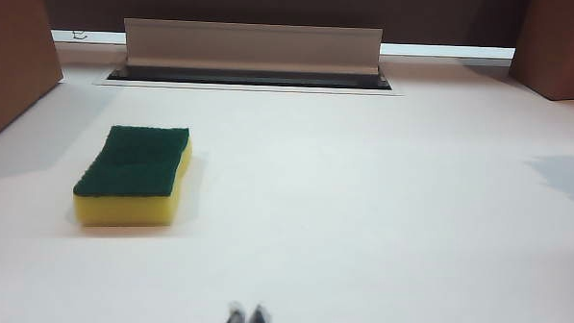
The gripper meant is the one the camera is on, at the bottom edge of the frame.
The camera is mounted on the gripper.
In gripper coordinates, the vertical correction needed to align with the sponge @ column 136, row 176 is 11.5 centimetres down.
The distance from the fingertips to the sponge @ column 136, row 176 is 26.5 centimetres.
